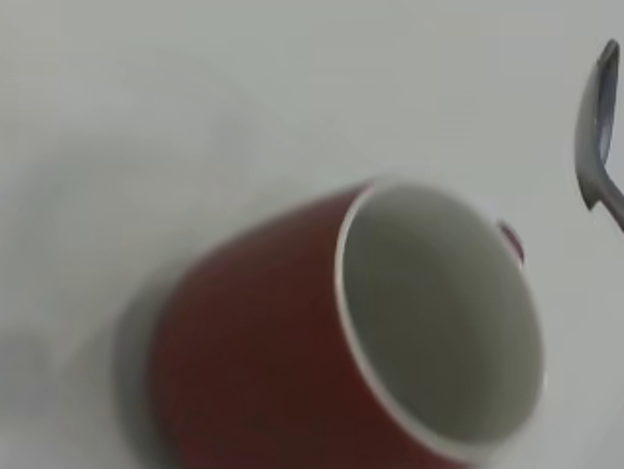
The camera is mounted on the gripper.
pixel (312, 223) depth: 31.3 cm
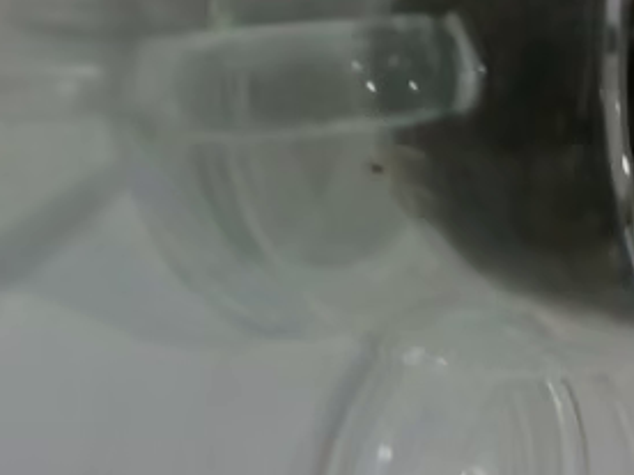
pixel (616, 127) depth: 17.0 cm
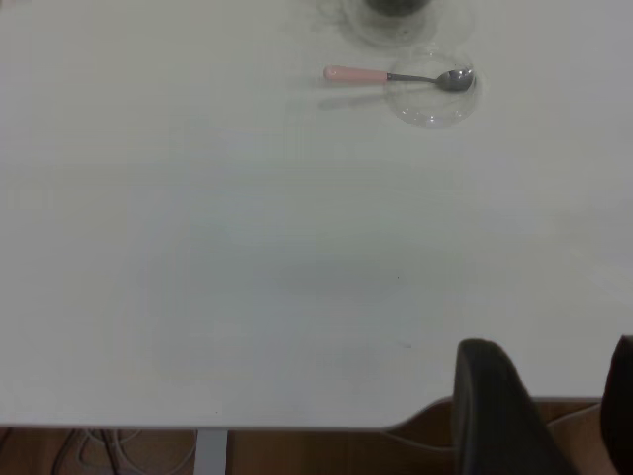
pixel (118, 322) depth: 48.5 cm
